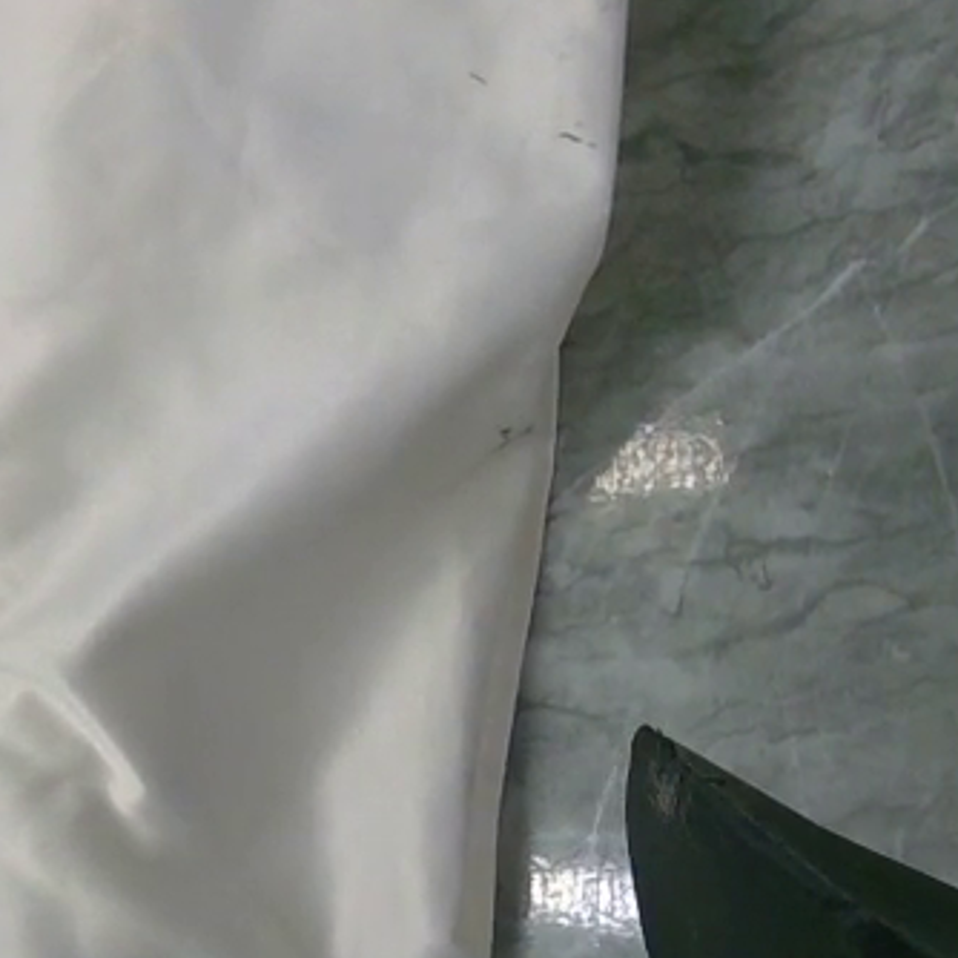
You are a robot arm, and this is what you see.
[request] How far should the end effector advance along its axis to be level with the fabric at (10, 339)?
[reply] 13.8 centimetres
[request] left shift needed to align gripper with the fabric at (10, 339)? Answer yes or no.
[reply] Yes
